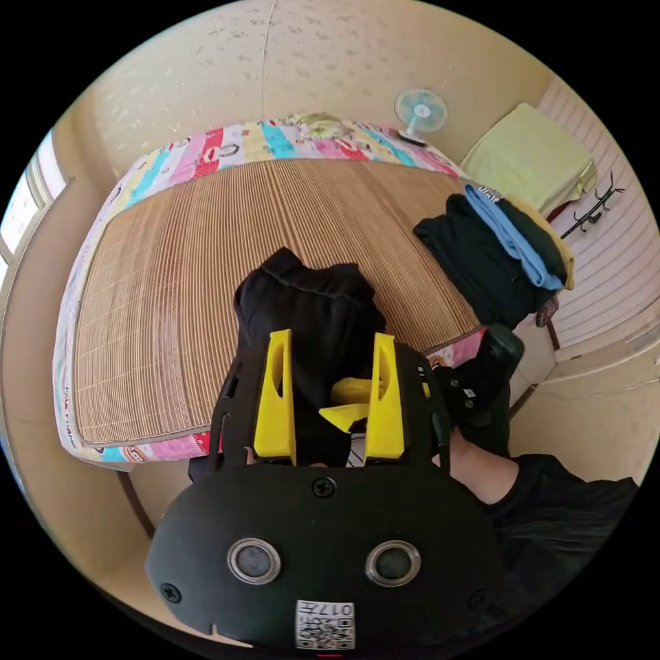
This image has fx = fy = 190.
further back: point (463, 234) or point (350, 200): point (350, 200)
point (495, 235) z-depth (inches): 11.9
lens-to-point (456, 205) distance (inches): 13.8
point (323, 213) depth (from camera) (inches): 16.1
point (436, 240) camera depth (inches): 15.1
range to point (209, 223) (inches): 13.8
